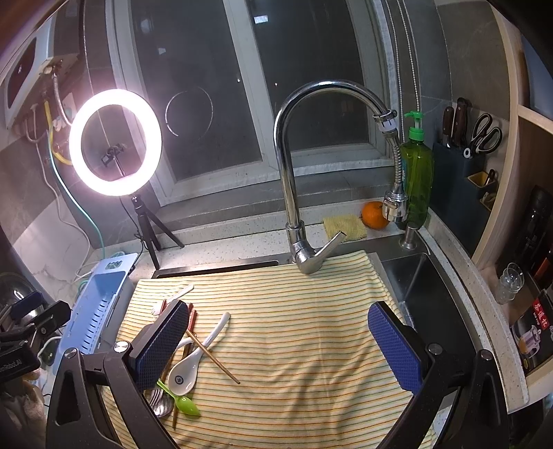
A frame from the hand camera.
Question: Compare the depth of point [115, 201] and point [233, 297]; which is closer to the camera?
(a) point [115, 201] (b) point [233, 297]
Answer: b

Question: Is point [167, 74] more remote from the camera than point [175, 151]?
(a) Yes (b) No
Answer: b

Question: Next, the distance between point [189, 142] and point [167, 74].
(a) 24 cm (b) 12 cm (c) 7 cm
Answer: a

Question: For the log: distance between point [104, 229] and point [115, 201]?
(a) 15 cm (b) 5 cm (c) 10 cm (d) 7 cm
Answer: a

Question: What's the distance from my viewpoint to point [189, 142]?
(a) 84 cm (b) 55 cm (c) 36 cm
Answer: b

